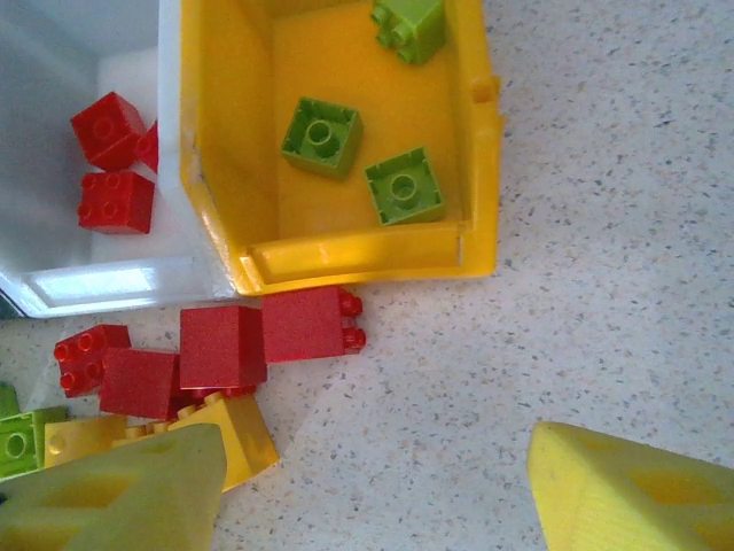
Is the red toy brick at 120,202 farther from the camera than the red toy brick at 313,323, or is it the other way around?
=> red toy brick at 120,202
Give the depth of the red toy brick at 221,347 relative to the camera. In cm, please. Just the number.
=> 21.2
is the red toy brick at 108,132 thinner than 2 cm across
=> No.
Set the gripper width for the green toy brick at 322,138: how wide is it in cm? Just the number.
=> 3.6
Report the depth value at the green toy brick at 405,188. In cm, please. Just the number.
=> 22.2
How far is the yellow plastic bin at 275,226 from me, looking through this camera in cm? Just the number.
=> 23.9
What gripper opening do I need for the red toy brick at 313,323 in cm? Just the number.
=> 4.3
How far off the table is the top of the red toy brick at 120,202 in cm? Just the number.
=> 2.5
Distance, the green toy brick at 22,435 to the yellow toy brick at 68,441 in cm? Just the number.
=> 3.8
